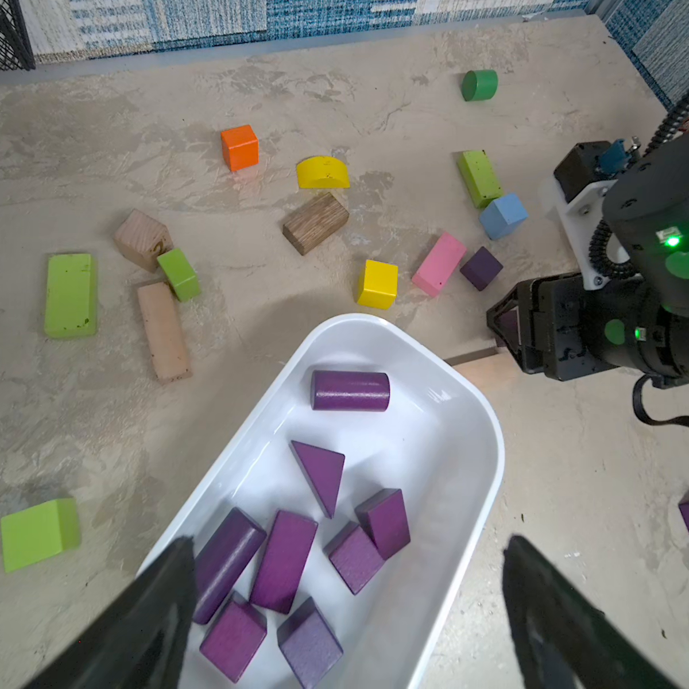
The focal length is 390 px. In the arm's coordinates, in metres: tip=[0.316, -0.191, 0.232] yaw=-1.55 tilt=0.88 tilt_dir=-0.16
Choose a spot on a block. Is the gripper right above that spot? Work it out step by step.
Block: at (39, 532)
Spot straight below the gripper: (297, 521)
Gap right in the image ≈ -0.152 m
Gap up in the image ≈ -0.004 m
Image right, in the arm's axes = (cos(yaw), sin(yaw)) = (cos(-1.55), sin(-1.55)) = (0.021, -1.000)
Image up, in the arm's axes = (-sin(yaw), cos(yaw)) = (1.000, 0.021)
Move = gap right * image right + gap up * image up = -0.152 * (0.021, -1.000) + (-0.004) * (1.000, 0.021) = (-0.007, 0.152) m
Target = tip + move = (0.316, -0.191) + (-0.007, 0.152) = (0.309, -0.039) m
Distance to move = sqrt((-0.007)^2 + 0.152^2) = 0.152 m
Lined up (within 0.02 m)? 0.152 >= 0.02, so no
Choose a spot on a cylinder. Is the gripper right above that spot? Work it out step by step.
Cylinder: at (345, 391)
Spot straight below the gripper: (297, 521)
Gap right in the image ≈ 0.031 m
Gap up in the image ≈ 0.083 m
Image right, in the arm's axes = (cos(yaw), sin(yaw)) = (cos(-1.55), sin(-1.55)) = (0.021, -1.000)
Image up, in the arm's axes = (-sin(yaw), cos(yaw)) = (1.000, 0.021)
Move = gap right * image right + gap up * image up = 0.031 * (0.021, -1.000) + 0.083 * (1.000, 0.021) = (0.084, -0.029) m
Target = tip + move = (0.316, -0.191) + (0.084, -0.029) = (0.400, -0.220) m
Distance to move = sqrt(0.084^2 + (-0.029)^2) = 0.089 m
Lined up (within 0.02 m)? 0.089 >= 0.02, so no
